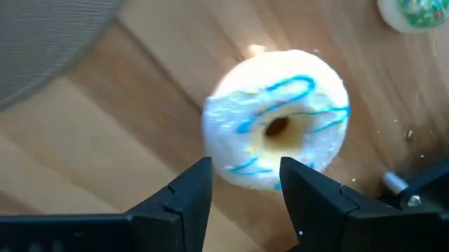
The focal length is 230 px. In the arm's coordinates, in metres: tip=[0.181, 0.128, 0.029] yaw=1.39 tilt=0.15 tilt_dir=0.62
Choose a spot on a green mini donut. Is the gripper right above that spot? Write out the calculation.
Green mini donut: pixel (414, 14)
Spot straight below the gripper: (245, 154)
Gap right in the image ~ 0.089 m
Gap up in the image ~ 0.065 m
Image right, in the arm's axes = (cos(yaw), sin(yaw)) = (cos(1.39), sin(1.39)) = (0.180, 0.984)
Image up, in the arm's axes = (-sin(yaw), cos(yaw)) = (-0.984, 0.180)
Move = gap right * image right + gap up * image up = 0.089 * (0.180, 0.984) + 0.065 * (-0.984, 0.180) = (-0.048, 0.099) m
Goal = tip + move = (0.181, 0.128) + (-0.048, 0.099) = (0.133, 0.227) m
Distance to move = sqrt((-0.048)**2 + 0.099**2) = 0.110 m
Lined up (within 0.02 m)? 0.110 >= 0.02, so no
